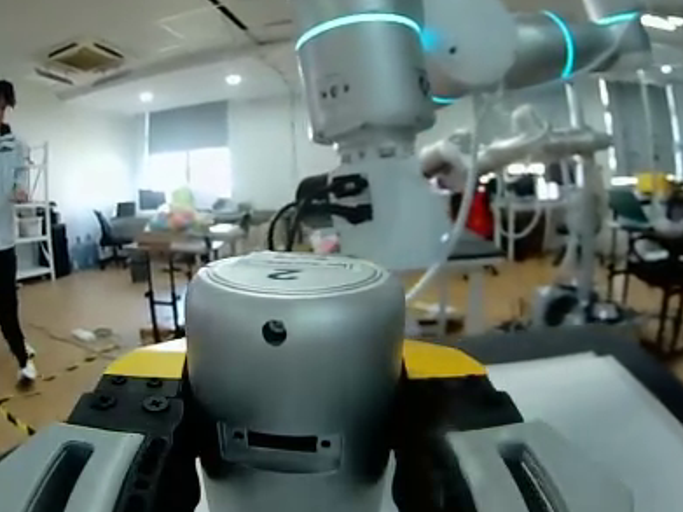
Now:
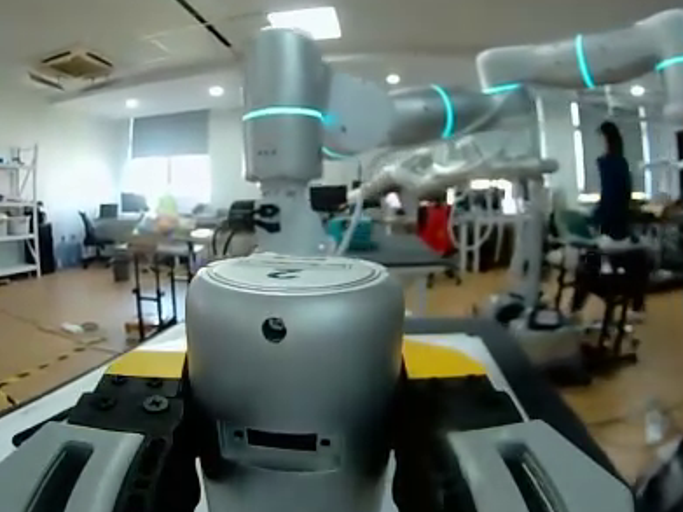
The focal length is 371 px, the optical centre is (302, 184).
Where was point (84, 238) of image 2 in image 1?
[100, 238]
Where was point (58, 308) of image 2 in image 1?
[72, 313]
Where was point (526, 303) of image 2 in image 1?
[580, 295]
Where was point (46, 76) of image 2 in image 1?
[53, 71]
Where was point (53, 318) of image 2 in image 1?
[65, 325]
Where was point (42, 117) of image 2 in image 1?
[53, 115]
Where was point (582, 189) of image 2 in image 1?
[615, 172]
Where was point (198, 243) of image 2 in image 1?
[217, 239]
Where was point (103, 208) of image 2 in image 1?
[121, 207]
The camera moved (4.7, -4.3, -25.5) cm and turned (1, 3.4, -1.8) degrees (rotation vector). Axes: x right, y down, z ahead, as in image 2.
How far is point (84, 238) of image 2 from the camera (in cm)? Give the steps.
Match in image 1: (100, 238)
Lens distortion: too large to triangulate
Estimated depth ≈ 496.9 cm
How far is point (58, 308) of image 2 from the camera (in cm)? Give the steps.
Match in image 1: (72, 313)
Lens distortion: too large to triangulate
Estimated depth ≈ 279.5 cm
